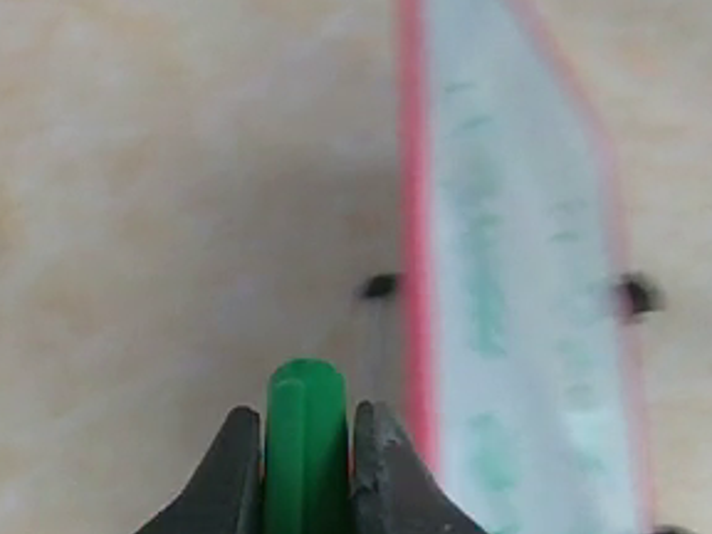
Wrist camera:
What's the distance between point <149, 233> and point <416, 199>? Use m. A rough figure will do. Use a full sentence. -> The vector from point <149, 233> to point <416, 199> has a length of 0.26 m.
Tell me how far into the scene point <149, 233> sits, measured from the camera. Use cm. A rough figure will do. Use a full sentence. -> The distance between the lens and point <149, 233> is 59 cm.
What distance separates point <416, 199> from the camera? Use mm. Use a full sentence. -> In this image, the depth of point <416, 199> is roughly 368 mm.
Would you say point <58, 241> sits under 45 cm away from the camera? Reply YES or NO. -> NO.
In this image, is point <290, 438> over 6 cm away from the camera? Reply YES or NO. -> YES.
